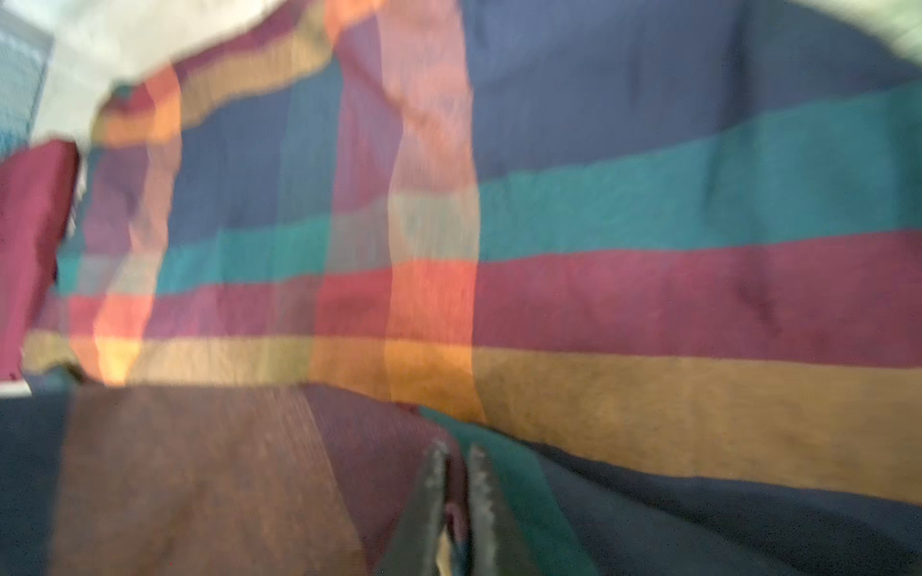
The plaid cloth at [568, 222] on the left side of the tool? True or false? False
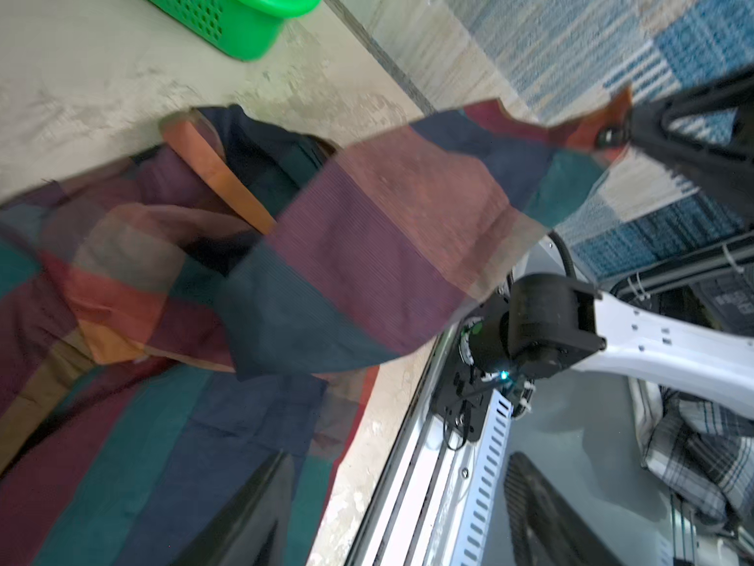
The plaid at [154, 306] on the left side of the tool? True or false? True
